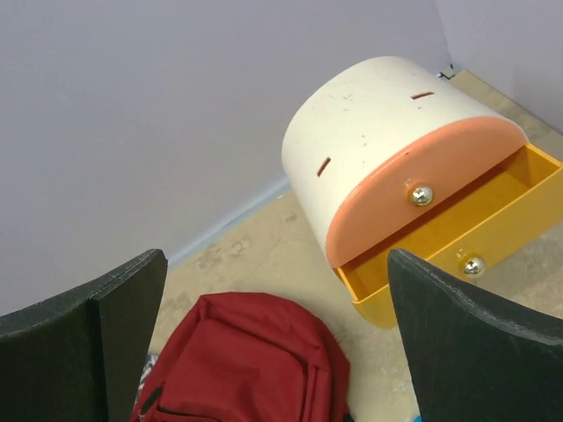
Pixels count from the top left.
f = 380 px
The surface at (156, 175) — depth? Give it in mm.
About 692 millimetres.
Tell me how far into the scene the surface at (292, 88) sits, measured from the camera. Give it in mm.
About 649 millimetres.
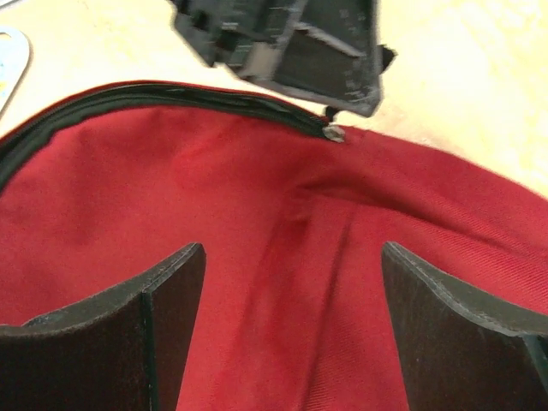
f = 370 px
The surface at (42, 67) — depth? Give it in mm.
About 365 millimetres.
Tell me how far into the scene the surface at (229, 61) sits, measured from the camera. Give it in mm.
About 109 millimetres.
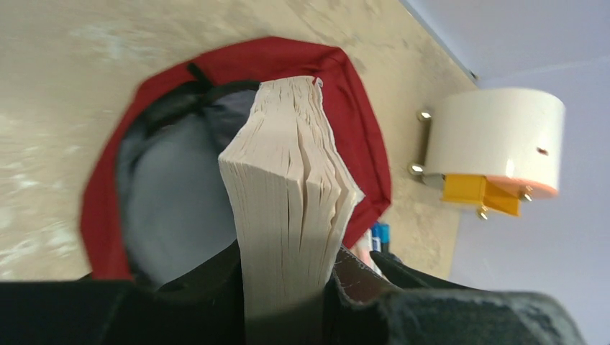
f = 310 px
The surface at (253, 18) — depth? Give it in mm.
About 429 millimetres.
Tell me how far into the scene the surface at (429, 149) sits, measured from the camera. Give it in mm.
About 666 millimetres.
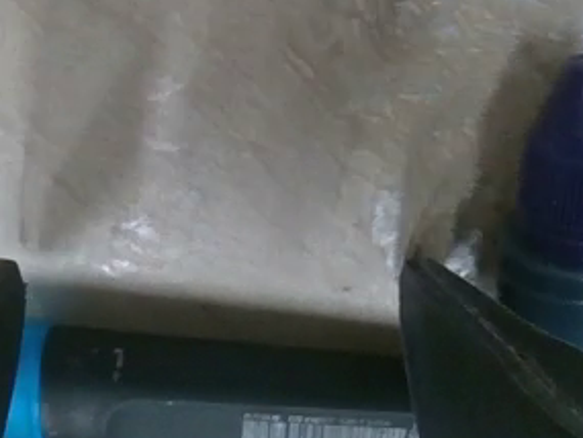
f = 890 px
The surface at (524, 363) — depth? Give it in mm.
About 101 millimetres.
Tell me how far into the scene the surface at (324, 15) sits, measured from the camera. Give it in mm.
About 131 millimetres.
